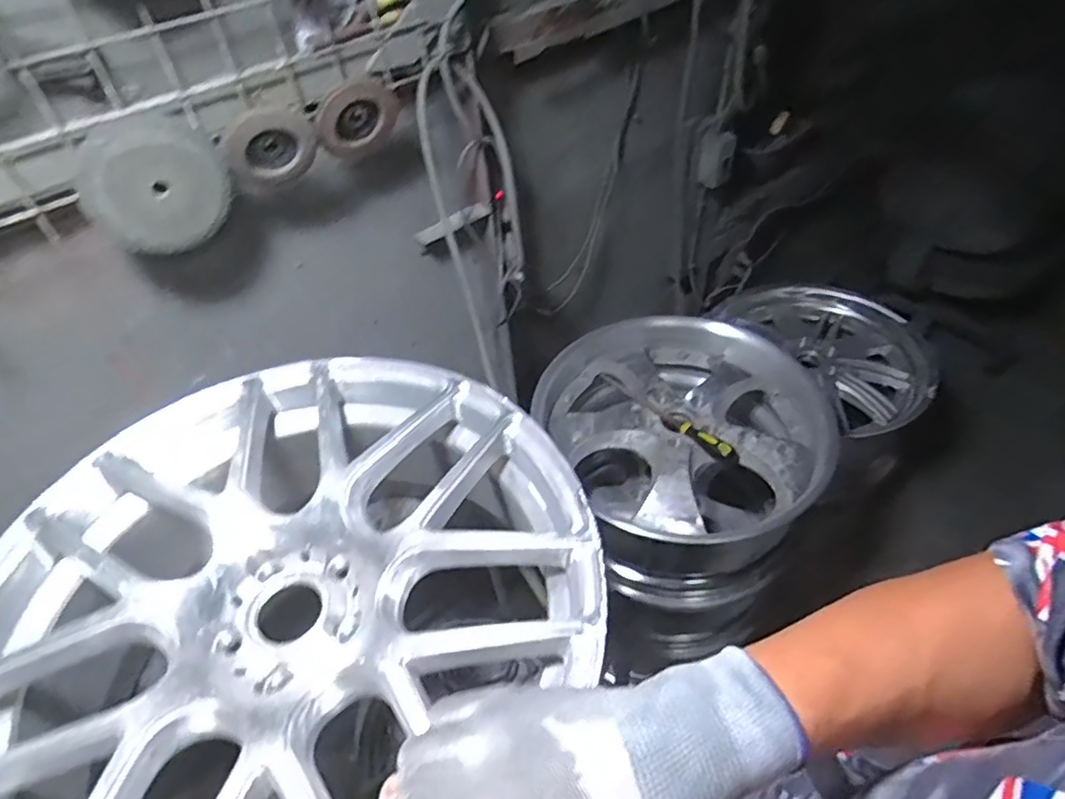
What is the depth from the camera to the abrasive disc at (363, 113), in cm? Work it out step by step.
Opposite edges: (388, 87), (326, 150)
Physical size across the view ≈ 9.9 cm
Apparent size = √((388 − 326)² + (150 − 87)²) = 88 px
Focal length ≈ 610 px
Distance = focal length × physical size / apparent size = 610 × 9.9 / 88 = 68.6 cm
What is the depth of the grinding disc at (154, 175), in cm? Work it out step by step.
Opposite edges: (75, 183), (232, 183)
Physical size across the view ≈ 15.3 cm
Apparent size = 232 − 75 = 157 px
Distance = focal length × physical size / apparent size = 610 × 15.3 / 157 = 59.4 cm
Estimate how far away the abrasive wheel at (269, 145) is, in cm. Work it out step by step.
Opposite edges: (221, 147), (317, 147)
Physical size across the view ≈ 10.0 cm
Apparent size = 317 − 221 = 96 px
Distance = focal length × physical size / apparent size = 610 × 10.0 / 96 = 63.5 cm
